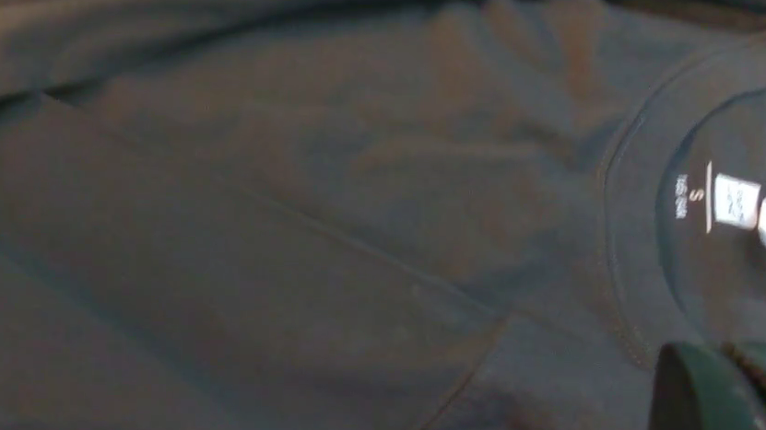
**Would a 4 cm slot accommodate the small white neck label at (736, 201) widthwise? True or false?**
True.

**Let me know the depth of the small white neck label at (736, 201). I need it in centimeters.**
That's 35.3 cm.

